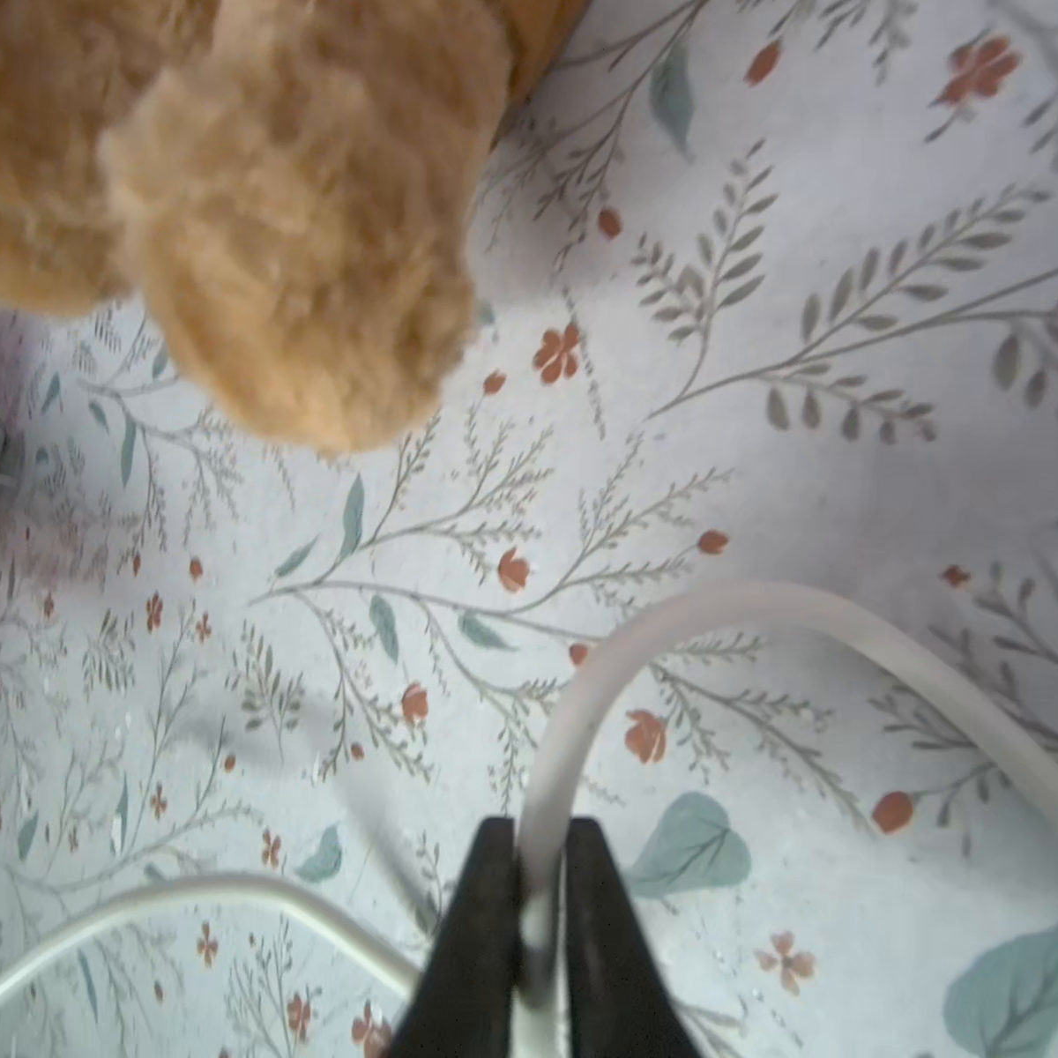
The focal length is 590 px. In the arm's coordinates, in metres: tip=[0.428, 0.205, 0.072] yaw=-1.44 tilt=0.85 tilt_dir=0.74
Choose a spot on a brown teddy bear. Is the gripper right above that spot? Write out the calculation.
Brown teddy bear: at (220, 156)
Spot straight below the gripper: (672, 787)
Offset right in the picture ≈ -0.022 m
Offset up in the picture ≈ 0.094 m
Picture right, in the arm's axes = (cos(yaw), sin(yaw)) = (cos(-1.44), sin(-1.44)) = (0.130, -0.991)
Picture up, in the arm's axes = (-sin(yaw), cos(yaw)) = (0.991, 0.130)
Move = offset right × picture right + offset up × picture up = -0.022 × (0.130, -0.991) + 0.094 × (0.991, 0.130) = (0.090, 0.034) m
Goal = tip + move = (0.428, 0.205) + (0.090, 0.034) = (0.518, 0.239) m
Distance to move = √(0.090² + 0.034²) = 0.096 m
Lined up (within 0.02 m)? 0.096 ≥ 0.02, so no
